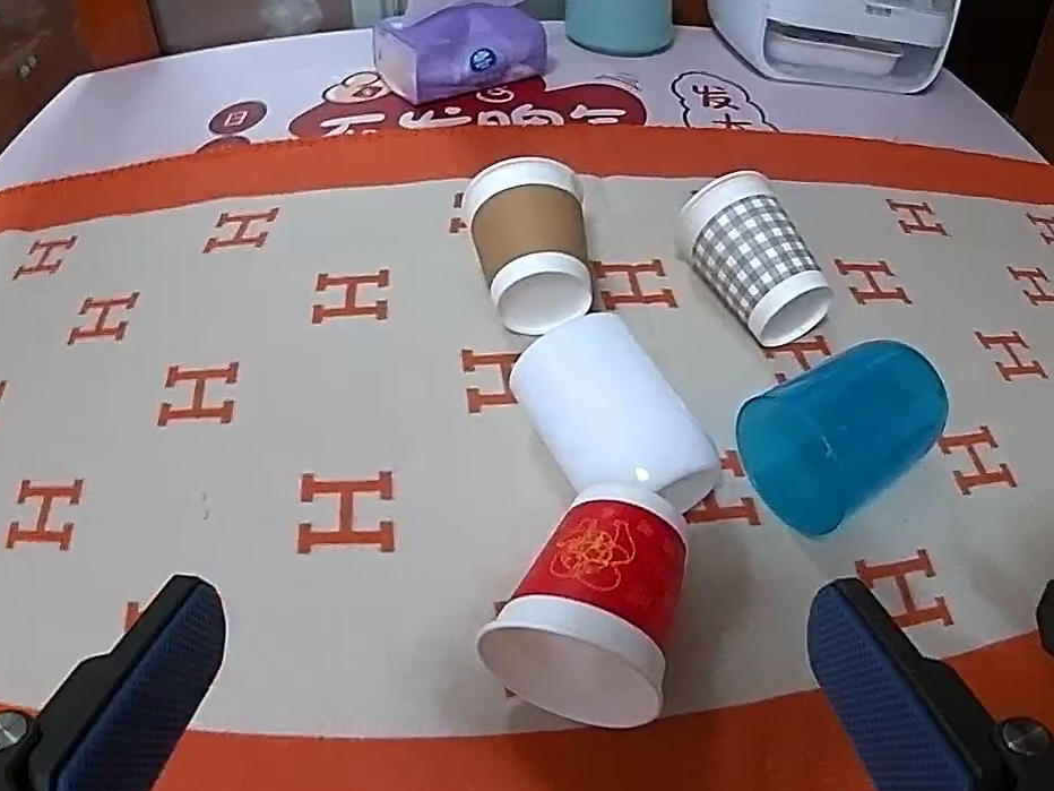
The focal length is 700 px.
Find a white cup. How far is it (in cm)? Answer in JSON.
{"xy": [589, 388], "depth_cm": 30.0}
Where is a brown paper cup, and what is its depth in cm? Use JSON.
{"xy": [526, 220], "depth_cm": 37.0}
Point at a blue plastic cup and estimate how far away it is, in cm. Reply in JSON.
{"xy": [828, 439], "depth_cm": 27.2}
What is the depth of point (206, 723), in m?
0.25
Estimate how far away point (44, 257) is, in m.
0.45
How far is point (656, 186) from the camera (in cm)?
49.2
